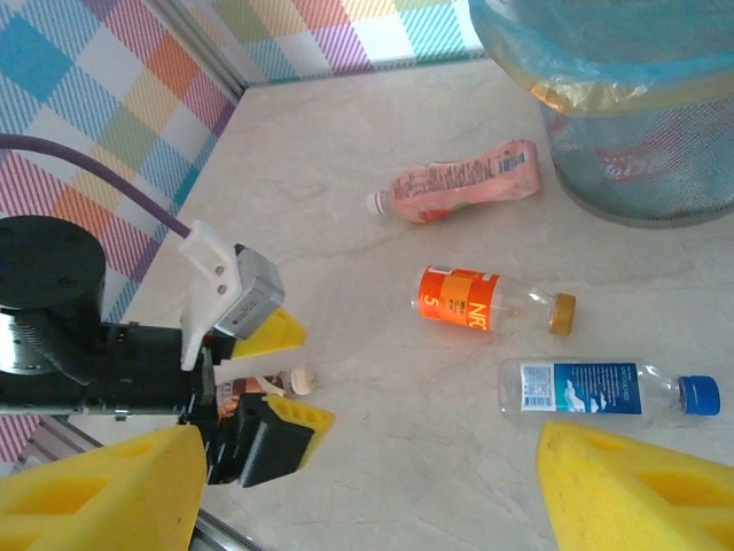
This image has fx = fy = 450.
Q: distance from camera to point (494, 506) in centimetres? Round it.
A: 41cm
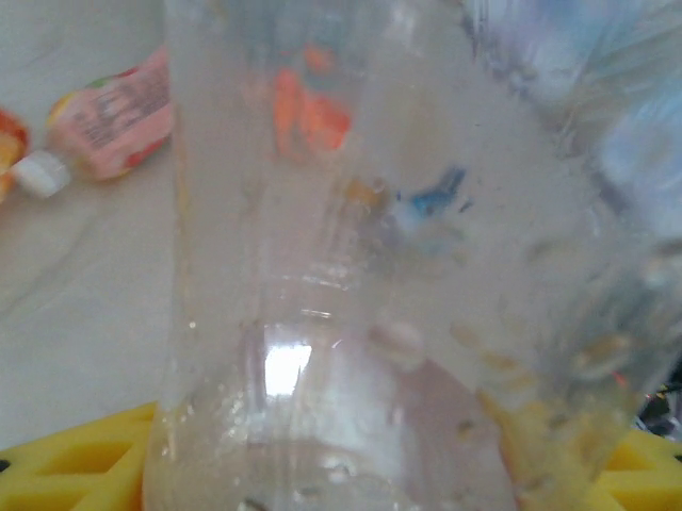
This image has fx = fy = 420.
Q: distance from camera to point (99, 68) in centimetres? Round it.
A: 40cm
